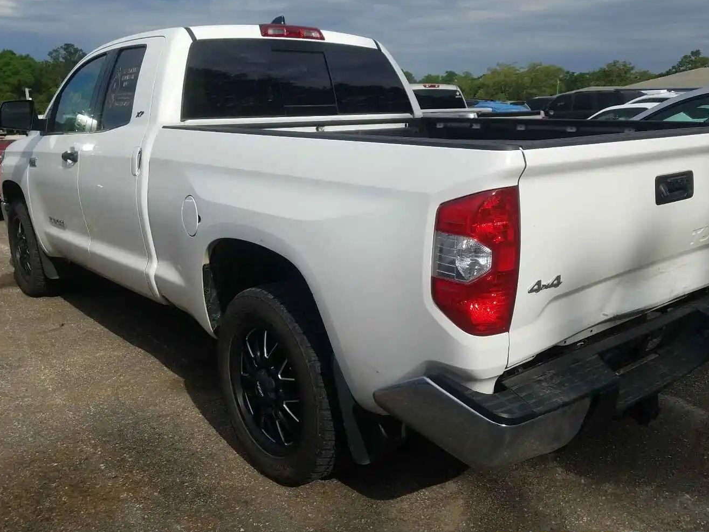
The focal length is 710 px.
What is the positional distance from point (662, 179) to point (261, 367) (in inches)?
69.2

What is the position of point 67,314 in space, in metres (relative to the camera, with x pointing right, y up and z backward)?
(-2.18, -0.37, -5.49)

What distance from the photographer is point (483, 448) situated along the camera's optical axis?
7.05 ft

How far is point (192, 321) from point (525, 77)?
77.5m

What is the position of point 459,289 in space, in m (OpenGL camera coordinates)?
(0.31, -0.07, -2.10)

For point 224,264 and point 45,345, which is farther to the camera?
point 45,345

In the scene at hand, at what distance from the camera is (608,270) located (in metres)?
2.38

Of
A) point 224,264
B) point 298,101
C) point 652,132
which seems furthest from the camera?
point 298,101

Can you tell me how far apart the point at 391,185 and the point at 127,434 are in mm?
2094

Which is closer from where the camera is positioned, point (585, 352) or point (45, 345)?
point (585, 352)

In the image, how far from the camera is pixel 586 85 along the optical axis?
70.0 metres

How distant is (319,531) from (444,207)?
1414 millimetres

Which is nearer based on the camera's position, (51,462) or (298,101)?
(51,462)

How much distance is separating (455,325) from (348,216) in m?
0.54

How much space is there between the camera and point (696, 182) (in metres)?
2.62

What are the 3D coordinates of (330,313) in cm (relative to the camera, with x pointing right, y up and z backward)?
(-8, -17, -249)

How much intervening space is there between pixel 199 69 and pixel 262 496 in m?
2.21

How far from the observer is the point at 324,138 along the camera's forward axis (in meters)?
2.60

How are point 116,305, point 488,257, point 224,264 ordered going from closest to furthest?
point 488,257 → point 224,264 → point 116,305

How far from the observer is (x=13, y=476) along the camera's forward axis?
3.20 metres

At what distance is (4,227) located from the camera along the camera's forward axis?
30.9 ft

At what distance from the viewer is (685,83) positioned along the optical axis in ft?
124

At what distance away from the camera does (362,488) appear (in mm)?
3016
